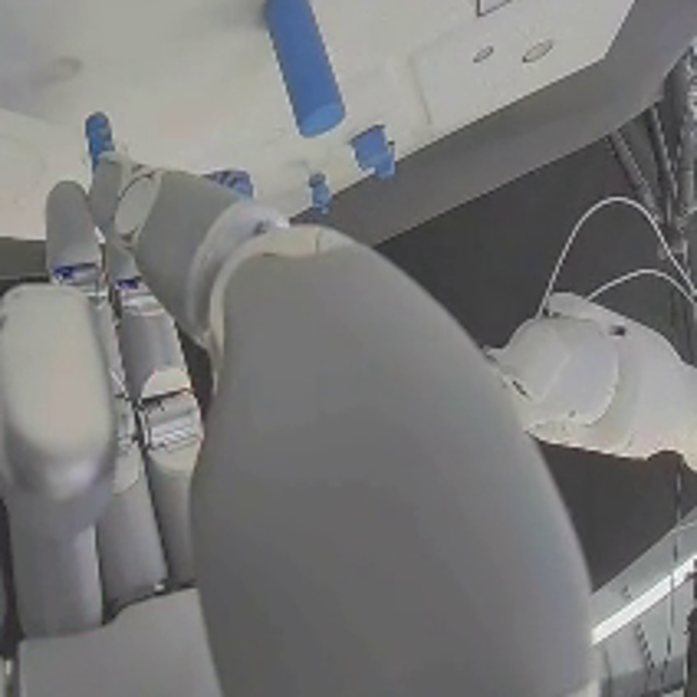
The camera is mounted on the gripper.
Which is farther from the spot the photo was taken from, pixel (343, 34) or pixel (438, 106)? pixel (438, 106)
Distance of pixel (83, 54) from the lens? (in inches) 4.7
how far is it pixel (425, 195) to pixel (517, 248)
(in inches) 10.5
